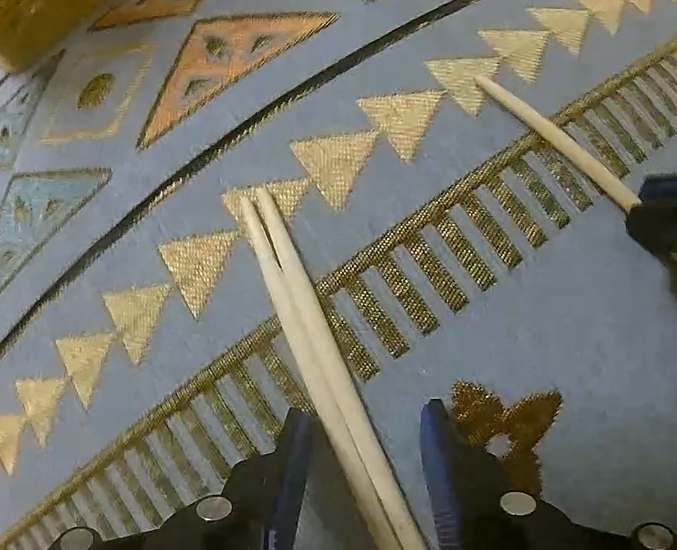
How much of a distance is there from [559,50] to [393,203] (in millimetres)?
92

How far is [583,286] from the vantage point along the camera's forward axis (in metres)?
0.13

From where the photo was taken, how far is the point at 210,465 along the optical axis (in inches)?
5.12

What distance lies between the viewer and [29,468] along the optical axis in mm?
137

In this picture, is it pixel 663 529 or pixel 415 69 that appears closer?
pixel 663 529

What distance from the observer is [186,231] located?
146 millimetres

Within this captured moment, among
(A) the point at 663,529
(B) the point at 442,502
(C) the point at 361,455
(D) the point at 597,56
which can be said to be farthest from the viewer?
(D) the point at 597,56

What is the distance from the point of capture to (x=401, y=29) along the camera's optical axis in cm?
15.4

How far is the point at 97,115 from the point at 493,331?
169mm

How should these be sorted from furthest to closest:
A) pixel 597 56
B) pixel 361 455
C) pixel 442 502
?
pixel 597 56
pixel 361 455
pixel 442 502

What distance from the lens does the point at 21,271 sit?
6.00 inches

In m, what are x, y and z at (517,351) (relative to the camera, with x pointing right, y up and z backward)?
(0.052, -0.022, -0.126)

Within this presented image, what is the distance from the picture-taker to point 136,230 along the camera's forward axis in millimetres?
149

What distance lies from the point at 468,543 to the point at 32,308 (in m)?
0.17

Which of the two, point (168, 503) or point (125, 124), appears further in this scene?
point (125, 124)

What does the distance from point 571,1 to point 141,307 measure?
20.5 centimetres

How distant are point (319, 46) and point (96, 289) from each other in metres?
0.12

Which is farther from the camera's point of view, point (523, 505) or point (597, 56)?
point (597, 56)

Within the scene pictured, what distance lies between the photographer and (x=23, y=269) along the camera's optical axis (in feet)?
0.50

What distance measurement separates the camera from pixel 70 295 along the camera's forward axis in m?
0.15

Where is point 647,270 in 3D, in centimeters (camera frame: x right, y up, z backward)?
(10.0, 0.3, -12.6)

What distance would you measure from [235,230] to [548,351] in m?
0.10

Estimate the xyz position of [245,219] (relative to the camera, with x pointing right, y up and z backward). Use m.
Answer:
(-0.030, 0.018, -0.144)
